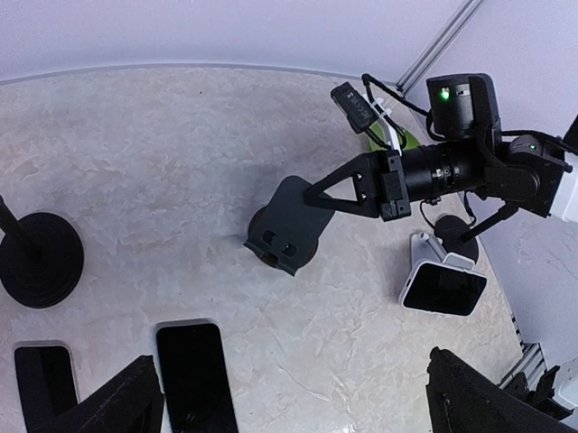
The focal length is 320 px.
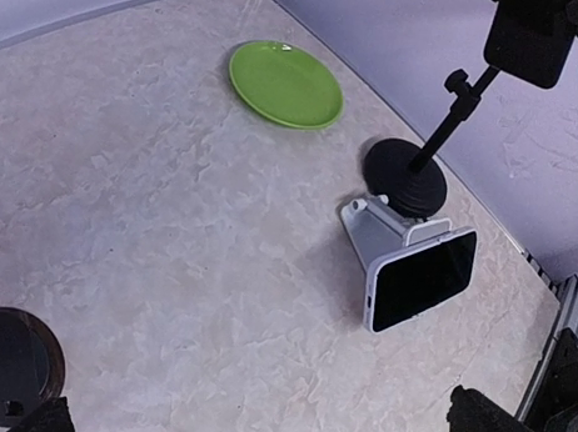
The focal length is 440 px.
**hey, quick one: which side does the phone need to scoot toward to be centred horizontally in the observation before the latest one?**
right

